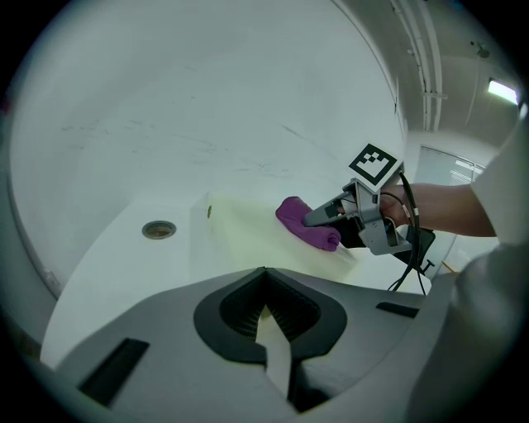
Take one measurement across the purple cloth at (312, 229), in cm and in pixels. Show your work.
True span ≈ 14.2 cm
Opposite edges: (282, 203), (335, 249)
Span in pixels = √((335 − 282)² + (249 − 203)²) = 70 px
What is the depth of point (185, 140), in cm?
25.0
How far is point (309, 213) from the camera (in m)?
0.229
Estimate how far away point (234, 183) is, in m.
0.354
